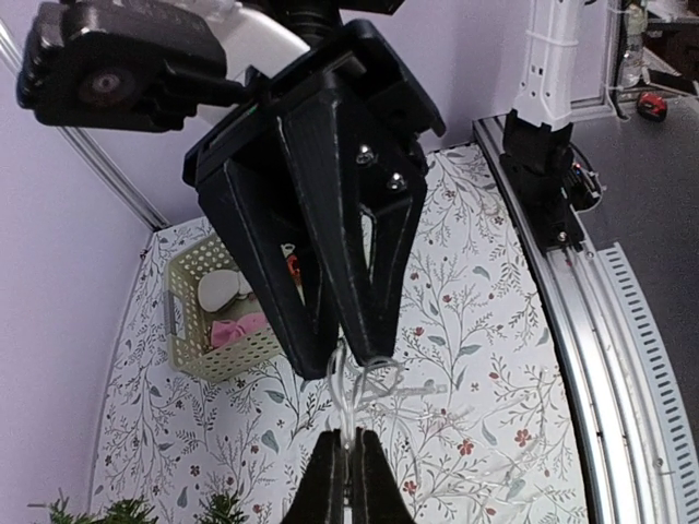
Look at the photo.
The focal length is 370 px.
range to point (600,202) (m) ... 0.460
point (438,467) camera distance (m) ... 0.347
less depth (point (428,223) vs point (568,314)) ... point (568,314)
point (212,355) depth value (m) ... 0.431
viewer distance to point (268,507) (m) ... 0.370
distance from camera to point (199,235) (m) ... 0.701
